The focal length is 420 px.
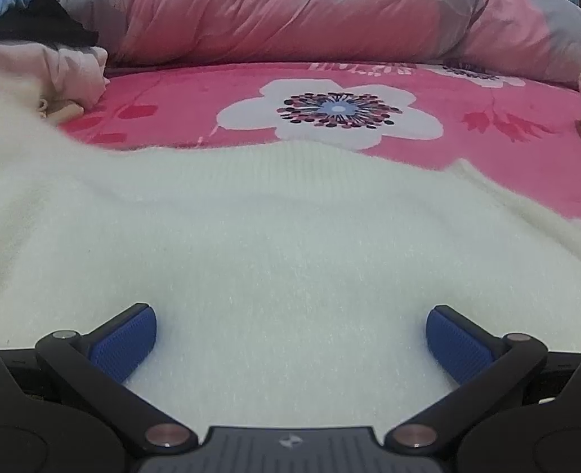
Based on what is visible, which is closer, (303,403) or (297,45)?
(303,403)

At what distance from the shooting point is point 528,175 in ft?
1.103

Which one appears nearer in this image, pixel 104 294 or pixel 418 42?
pixel 104 294

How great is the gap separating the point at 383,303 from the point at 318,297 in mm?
21

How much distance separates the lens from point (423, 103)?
0.492 m

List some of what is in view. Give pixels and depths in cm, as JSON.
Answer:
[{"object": "sweater", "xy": [284, 259], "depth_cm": 14.8}]

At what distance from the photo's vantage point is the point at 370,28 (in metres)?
0.598

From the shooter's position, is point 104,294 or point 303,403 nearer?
point 303,403

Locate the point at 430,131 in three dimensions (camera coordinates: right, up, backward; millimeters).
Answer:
(148, 109, -416)

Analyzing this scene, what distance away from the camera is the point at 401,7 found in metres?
0.587

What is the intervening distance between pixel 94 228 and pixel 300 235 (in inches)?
3.23

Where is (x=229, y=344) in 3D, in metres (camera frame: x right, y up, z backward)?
(-0.018, -0.032, -0.122)

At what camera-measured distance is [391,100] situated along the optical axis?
486 millimetres

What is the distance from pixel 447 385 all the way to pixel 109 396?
91 mm

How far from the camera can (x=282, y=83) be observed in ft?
1.710

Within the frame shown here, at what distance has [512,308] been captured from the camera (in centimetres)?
13.1

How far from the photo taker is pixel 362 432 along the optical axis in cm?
5.9

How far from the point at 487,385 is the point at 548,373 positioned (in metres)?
0.020
